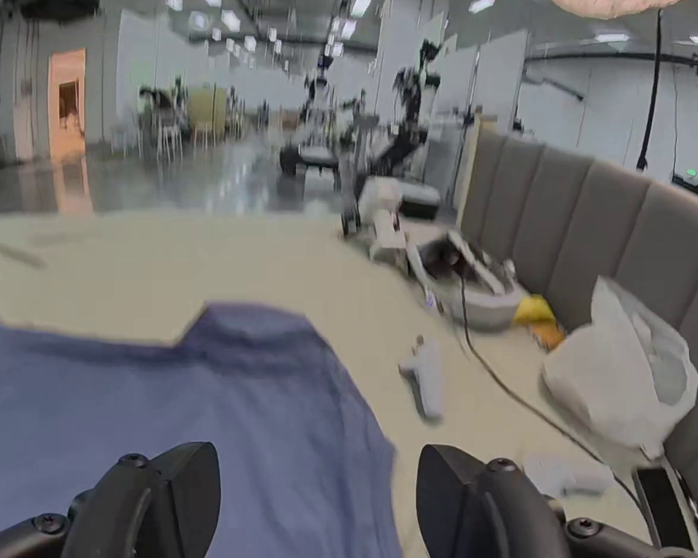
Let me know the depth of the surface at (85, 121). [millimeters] Roughly 4948 millimeters.
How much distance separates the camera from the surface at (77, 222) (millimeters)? Roughly 791 millimeters.
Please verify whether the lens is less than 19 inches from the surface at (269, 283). No.
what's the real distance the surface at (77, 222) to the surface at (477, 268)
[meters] Roughly 1.091 meters.
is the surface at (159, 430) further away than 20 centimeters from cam Yes.
